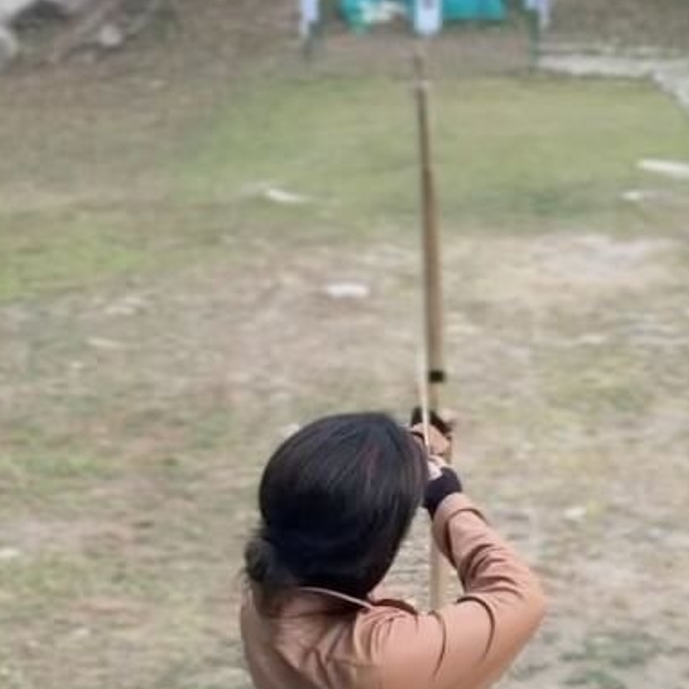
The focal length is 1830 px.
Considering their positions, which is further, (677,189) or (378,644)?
(677,189)

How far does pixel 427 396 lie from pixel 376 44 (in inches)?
610

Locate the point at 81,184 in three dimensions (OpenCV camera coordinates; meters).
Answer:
(-1.63, -1.00, 11.52)

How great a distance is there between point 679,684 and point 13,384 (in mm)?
3450

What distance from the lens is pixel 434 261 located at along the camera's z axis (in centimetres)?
326

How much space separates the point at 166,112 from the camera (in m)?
14.8

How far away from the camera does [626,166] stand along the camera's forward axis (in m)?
11.1

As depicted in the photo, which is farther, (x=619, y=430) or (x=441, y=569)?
(x=619, y=430)

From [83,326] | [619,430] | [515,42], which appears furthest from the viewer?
[515,42]

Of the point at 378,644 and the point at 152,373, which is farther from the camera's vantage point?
the point at 152,373

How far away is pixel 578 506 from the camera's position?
17.8ft

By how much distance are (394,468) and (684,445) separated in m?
4.04

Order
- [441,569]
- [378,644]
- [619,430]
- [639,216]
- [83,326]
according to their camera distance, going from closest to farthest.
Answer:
[378,644] → [441,569] → [619,430] → [83,326] → [639,216]

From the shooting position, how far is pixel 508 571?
2.19 metres

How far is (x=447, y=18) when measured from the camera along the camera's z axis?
64.2 feet

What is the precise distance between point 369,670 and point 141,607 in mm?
2819

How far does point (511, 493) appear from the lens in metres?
5.56

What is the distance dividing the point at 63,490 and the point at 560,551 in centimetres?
160

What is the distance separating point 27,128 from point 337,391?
26.8 feet

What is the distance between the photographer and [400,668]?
2073mm

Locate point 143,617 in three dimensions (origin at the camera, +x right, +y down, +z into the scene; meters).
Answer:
(-0.51, 0.70, 4.74)

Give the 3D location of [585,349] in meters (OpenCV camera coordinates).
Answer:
(0.94, 0.02, 7.15)

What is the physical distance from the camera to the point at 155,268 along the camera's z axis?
8.81 meters
